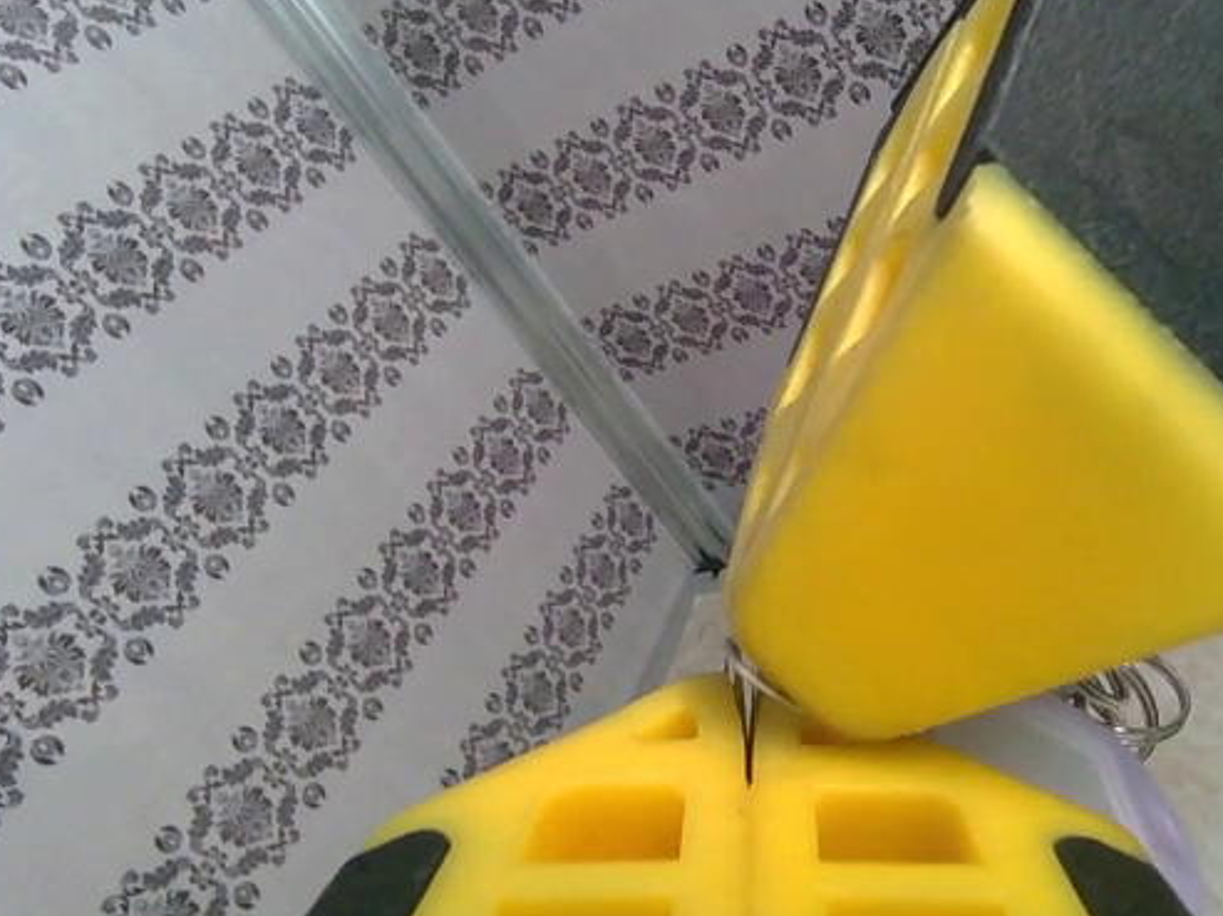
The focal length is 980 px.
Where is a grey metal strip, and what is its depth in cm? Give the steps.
Location: (318, 31)
Endpoints: (390, 175), (439, 136)
Span in pixels = sqrt((439 - 390)^2 + (175 - 136)^2) = 63 px
True span: about 4.6 cm
Distance from the camera = focal length * true span / span in pixels = 980 * 4.6 / 63 = 71.6 cm
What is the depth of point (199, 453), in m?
0.569
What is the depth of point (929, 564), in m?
0.066
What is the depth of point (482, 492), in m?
0.730
